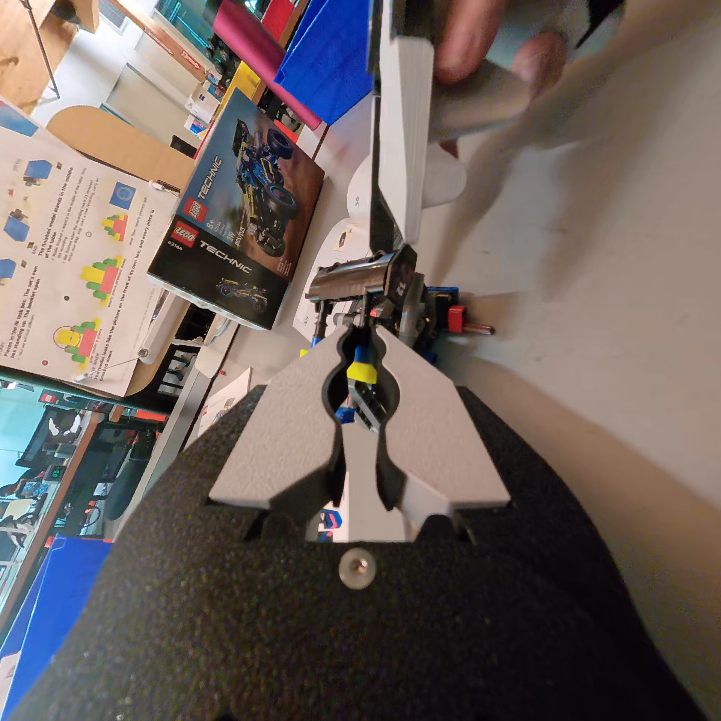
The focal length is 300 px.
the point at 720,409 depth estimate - 9.7cm
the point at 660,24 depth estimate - 15.7cm
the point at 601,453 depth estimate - 11.3cm
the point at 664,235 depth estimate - 12.4cm
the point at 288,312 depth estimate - 37.1cm
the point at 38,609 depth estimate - 29.6cm
